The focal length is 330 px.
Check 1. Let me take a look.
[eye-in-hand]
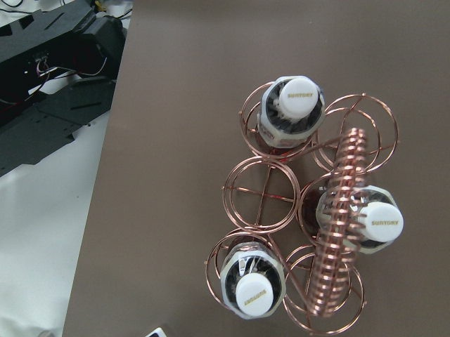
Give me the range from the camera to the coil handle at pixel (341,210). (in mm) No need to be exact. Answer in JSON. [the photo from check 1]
{"value_mm": 227}
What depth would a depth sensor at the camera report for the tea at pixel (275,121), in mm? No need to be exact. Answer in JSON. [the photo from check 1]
{"value_mm": 302}
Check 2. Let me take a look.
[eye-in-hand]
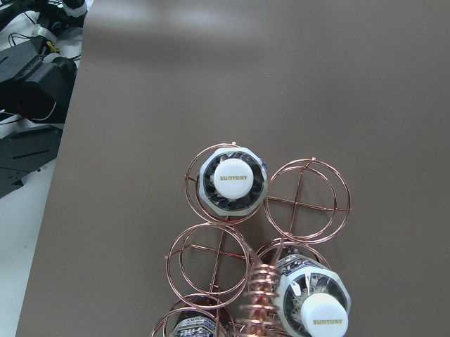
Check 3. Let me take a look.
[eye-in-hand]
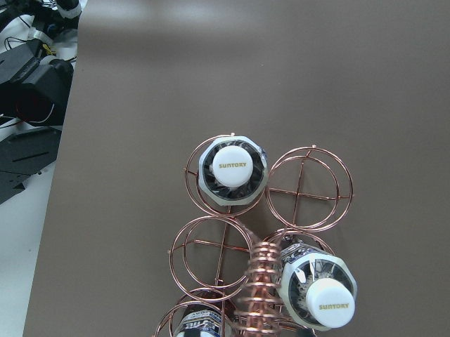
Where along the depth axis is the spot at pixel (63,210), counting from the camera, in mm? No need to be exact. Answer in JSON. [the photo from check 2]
{"value_mm": 481}
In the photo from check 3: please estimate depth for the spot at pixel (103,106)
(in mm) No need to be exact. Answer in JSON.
{"value_mm": 492}
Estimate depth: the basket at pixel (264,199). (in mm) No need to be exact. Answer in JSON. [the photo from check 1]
{"value_mm": 482}
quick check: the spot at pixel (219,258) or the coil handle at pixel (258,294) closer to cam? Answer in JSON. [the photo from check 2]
{"value": "coil handle at pixel (258,294)"}
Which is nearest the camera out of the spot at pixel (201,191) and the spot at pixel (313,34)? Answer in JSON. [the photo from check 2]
{"value": "spot at pixel (201,191)"}
